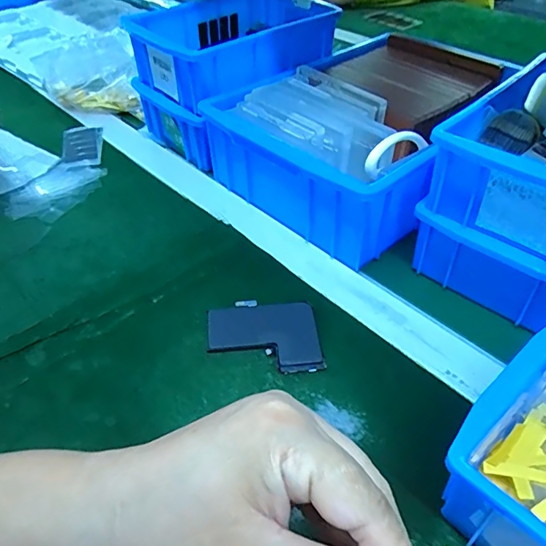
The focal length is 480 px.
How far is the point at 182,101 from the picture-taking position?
476mm

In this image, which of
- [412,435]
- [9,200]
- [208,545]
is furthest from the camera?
[9,200]

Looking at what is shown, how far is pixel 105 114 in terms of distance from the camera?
23.67 inches

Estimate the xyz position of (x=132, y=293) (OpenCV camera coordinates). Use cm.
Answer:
(-10.9, 1.6, 36.6)

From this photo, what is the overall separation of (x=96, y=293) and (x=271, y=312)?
0.456 ft

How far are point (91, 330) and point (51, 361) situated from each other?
33 millimetres

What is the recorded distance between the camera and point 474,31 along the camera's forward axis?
0.827m

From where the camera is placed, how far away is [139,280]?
377 millimetres

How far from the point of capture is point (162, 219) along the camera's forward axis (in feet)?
1.468

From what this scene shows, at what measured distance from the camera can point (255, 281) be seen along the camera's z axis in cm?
37.0

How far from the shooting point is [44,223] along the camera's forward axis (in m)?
0.442

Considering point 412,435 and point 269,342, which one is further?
point 269,342

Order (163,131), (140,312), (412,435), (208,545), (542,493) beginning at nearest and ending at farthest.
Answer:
(208,545), (542,493), (412,435), (140,312), (163,131)

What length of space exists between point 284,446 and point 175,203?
1.166 feet

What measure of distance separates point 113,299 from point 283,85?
260 mm

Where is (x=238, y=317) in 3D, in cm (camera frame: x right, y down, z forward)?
(-2.5, 3.2, 34.5)

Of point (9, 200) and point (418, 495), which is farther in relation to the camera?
point (9, 200)

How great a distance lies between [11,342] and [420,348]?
285 millimetres

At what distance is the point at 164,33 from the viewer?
523 millimetres

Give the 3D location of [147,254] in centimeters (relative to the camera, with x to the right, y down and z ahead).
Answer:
(-10.7, -1.6, 40.3)

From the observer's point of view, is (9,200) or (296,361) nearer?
(296,361)

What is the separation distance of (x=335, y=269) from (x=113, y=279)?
180 millimetres

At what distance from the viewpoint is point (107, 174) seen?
510 mm
